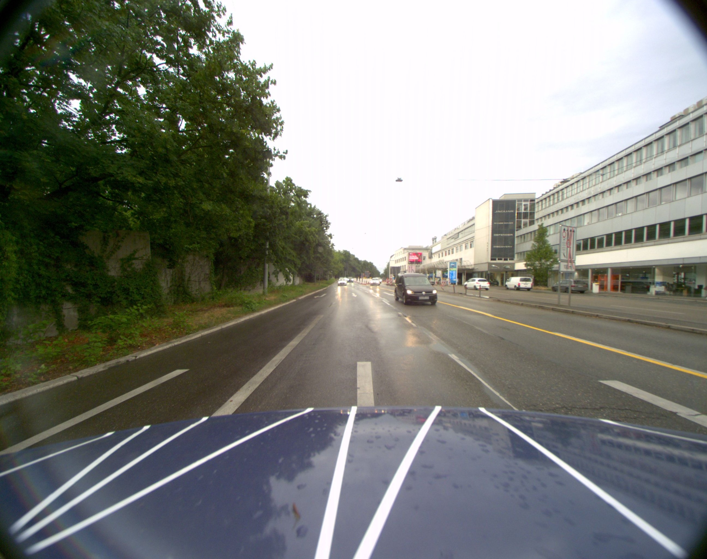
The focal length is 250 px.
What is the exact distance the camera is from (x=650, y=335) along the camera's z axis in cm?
666

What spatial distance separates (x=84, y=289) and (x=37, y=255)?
1.42 m

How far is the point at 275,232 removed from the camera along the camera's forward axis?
15.8 meters

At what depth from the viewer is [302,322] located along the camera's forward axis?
9779 millimetres

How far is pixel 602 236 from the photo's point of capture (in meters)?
34.1

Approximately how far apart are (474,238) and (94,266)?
2705 inches

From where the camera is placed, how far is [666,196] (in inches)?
1043

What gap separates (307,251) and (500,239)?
4442 centimetres

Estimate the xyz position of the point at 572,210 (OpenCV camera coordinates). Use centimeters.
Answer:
(3723, -1235, 4247)

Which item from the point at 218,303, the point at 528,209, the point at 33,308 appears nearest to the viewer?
the point at 33,308

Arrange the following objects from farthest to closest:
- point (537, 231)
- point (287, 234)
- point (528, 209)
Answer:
point (528, 209) > point (537, 231) > point (287, 234)

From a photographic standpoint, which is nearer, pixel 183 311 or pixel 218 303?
pixel 183 311

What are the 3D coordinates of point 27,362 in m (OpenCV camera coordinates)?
(-5.95, 1.46, 4.51)

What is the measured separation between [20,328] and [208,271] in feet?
24.8

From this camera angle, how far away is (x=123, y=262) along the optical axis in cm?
838

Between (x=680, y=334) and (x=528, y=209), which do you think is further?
(x=528, y=209)

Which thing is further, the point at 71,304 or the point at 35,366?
the point at 71,304

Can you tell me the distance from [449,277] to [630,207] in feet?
107

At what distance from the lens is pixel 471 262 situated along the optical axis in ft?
215

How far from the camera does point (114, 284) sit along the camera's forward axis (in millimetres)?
8040

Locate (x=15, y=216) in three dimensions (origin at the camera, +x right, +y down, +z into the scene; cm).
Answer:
(-827, -161, 605)

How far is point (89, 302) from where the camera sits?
25.2 feet

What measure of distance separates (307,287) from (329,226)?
44.4 ft
